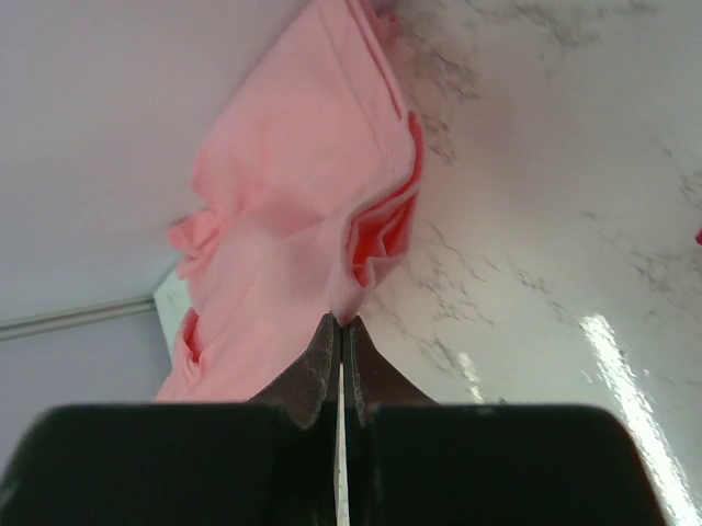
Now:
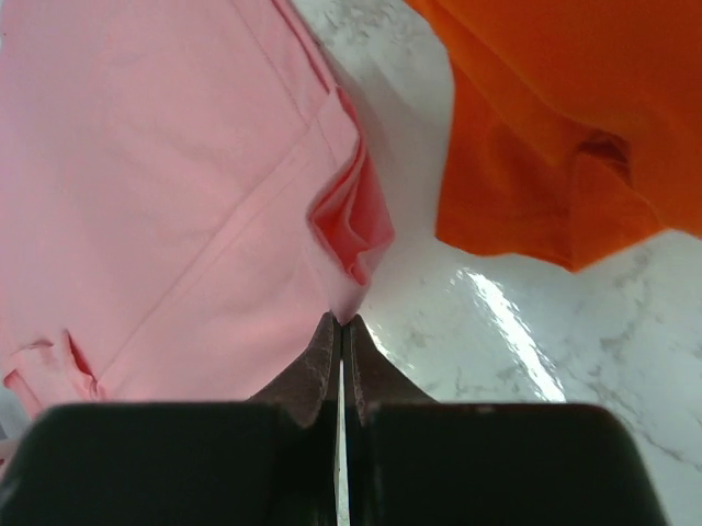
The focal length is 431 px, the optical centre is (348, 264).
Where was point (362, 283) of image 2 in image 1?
moved
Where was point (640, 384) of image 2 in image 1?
out of view
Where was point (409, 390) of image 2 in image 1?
on the gripper
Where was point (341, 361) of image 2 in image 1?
on the gripper
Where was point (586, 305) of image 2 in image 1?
out of view
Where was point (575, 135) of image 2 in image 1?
out of view
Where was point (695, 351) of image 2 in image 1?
out of view
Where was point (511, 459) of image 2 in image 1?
on the gripper
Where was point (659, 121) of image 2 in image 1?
out of view
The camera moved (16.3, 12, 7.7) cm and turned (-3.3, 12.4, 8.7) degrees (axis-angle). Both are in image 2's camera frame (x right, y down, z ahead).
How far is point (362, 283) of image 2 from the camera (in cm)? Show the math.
In image 1: it moved, so can't triangulate
Depth: about 15.5 cm
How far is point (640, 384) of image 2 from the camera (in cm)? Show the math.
In image 1: out of view, so can't triangulate
Depth: about 15.2 cm
